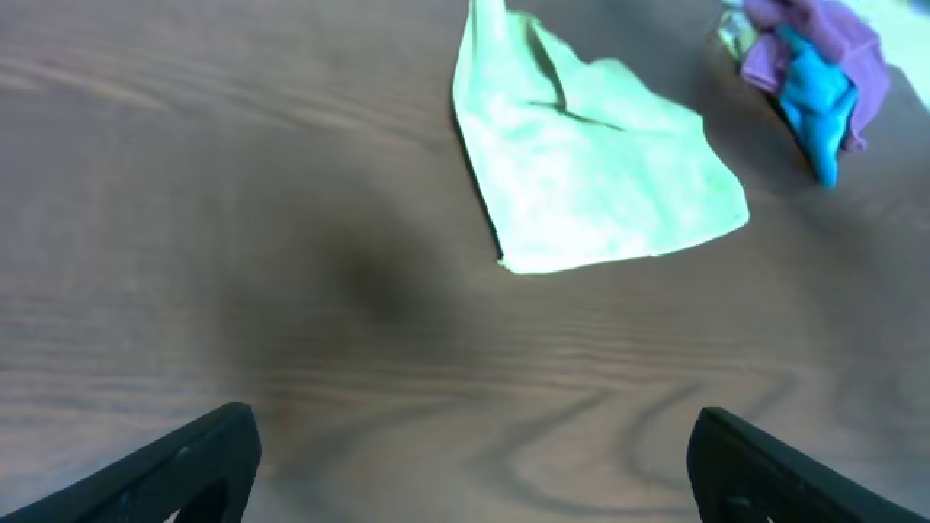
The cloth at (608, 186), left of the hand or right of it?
right
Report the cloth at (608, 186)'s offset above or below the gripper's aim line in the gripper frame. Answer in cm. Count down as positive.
4.7
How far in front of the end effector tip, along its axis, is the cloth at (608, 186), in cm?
31.9
